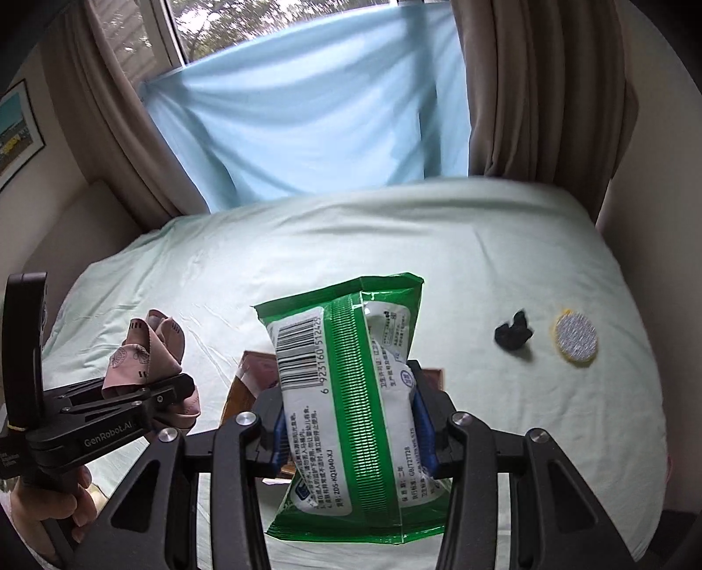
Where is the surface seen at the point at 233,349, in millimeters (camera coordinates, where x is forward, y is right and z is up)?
(525, -247, -109)

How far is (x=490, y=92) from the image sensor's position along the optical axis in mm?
462

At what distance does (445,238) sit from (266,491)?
618 millimetres

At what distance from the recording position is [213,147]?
886mm

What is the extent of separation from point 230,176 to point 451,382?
1134 mm

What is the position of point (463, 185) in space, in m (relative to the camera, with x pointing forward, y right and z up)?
(0.632, 0.298, 0.300)

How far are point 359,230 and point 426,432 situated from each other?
2.005 ft

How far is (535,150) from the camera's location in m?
0.578

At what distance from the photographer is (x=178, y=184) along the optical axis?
90.0cm

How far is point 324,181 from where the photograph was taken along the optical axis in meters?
0.978

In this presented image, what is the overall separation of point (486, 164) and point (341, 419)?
810mm

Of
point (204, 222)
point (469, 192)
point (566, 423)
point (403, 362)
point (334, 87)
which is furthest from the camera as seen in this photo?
point (204, 222)

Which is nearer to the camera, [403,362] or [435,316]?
[403,362]

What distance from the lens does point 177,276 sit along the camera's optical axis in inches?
28.96

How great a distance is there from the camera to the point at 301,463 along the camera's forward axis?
0.232 feet

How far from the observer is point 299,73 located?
0.638 metres

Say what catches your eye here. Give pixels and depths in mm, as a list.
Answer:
- green wet-wipe pack (351, 394): 82 mm
- black scrunchie (513, 334): 389 mm
- pale green sheet (482, 245): 546 mm

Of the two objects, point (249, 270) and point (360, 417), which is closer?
point (360, 417)
